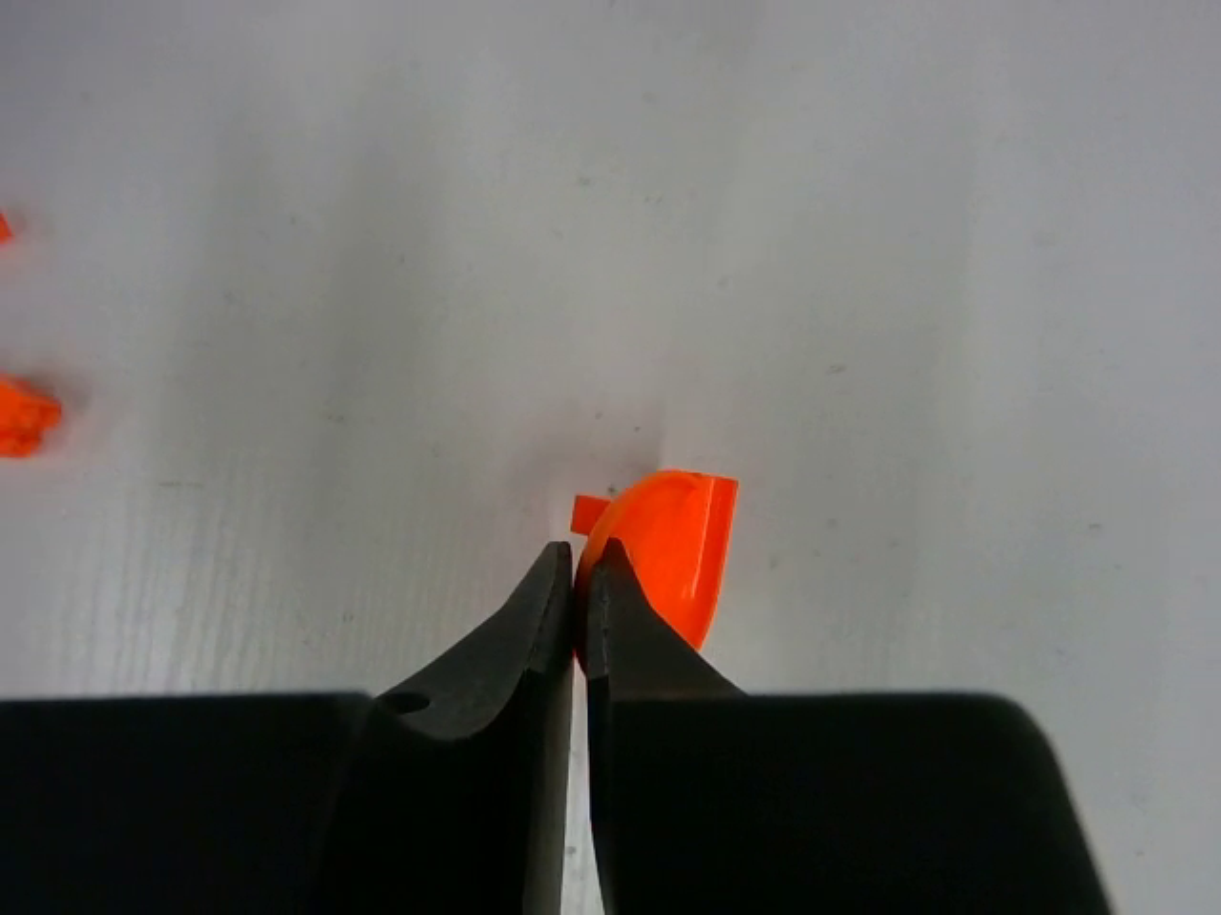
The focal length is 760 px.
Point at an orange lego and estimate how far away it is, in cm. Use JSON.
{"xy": [27, 410], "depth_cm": 16.6}
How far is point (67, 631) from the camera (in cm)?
17.5
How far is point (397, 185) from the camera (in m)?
0.194
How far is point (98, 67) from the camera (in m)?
0.184
